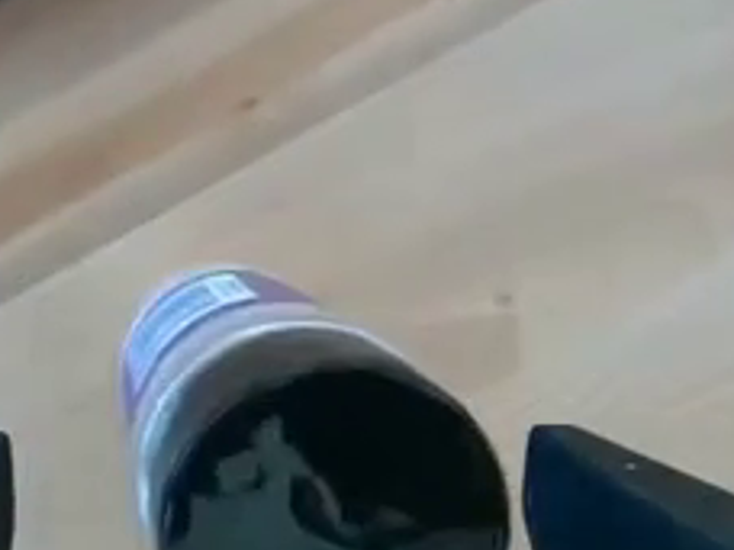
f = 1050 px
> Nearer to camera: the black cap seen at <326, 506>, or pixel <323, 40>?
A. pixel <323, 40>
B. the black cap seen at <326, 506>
B.
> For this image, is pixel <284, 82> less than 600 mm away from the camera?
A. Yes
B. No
A.
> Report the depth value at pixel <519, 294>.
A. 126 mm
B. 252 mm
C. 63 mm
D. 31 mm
B.
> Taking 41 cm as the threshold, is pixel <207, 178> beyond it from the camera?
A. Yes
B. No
B.
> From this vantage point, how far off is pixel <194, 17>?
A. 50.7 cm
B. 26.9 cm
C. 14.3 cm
B.
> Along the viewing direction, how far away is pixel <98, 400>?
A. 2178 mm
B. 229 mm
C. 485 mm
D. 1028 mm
B.
